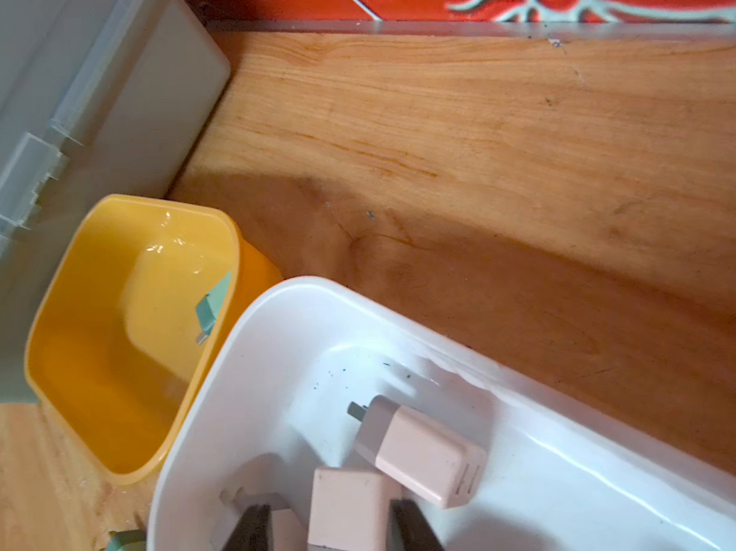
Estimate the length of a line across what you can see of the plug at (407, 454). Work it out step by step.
Real size ≈ 2.8 cm
Endpoints: (393, 478), (430, 418)
Apparent size = √((430 - 393)² + (478 - 418)²) = 70 px
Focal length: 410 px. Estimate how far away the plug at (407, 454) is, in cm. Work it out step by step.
Depth = focal length · real size / apparent size = 410 · 2.8 / 70 = 16.4 cm
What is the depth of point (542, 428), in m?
0.17
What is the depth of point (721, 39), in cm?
19.4
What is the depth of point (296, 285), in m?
0.20
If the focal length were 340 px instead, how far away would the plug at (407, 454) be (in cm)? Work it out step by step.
Depth = focal length · real size / apparent size = 340 · 2.8 / 70 = 13.6 cm
